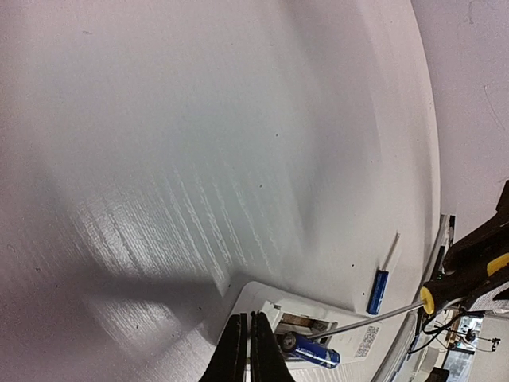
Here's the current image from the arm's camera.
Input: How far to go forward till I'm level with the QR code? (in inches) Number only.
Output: 1.6
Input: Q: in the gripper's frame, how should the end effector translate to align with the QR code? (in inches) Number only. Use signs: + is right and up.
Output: 3.7, -3.9
